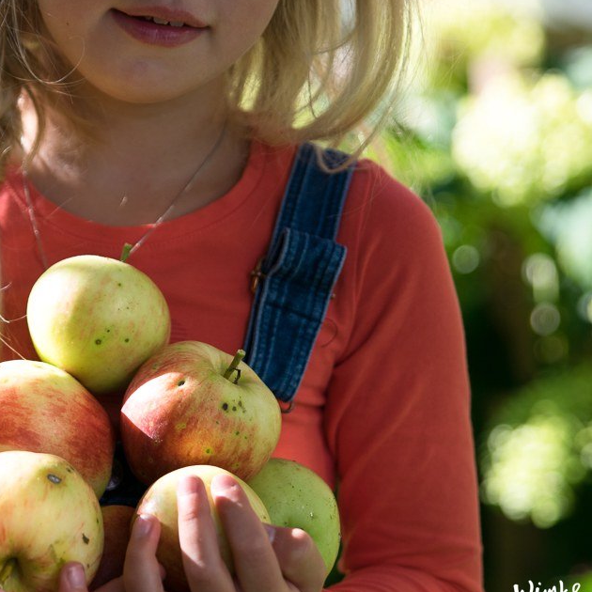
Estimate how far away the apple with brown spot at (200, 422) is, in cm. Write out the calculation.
Endpoints: (120, 413), (281, 413)
Physical size: about 6.9 cm
Apparent size = 281 - 120 = 161 px
Focal length: about 1750 px
Distance from the camera = focal length * physical size / apparent size = 1750 * 6.9 / 161 = 75.0 cm
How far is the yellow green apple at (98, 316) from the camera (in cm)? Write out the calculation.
Endpoints: (27, 324), (170, 324)
Physical size: about 6.4 cm
Apparent size = 170 - 27 = 143 px
Distance from the camera = focal length * physical size / apparent size = 1750 * 6.4 / 143 = 78.3 cm
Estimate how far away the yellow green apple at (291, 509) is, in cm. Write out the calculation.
Endpoints: (252, 477), (338, 560)
Physical size: about 5.2 cm
Apparent size = sqrt((338 - 252)^2 + (560 - 477)^2) = 120 px
Distance from the camera = focal length * physical size / apparent size = 1750 * 5.2 / 120 = 75.8 cm
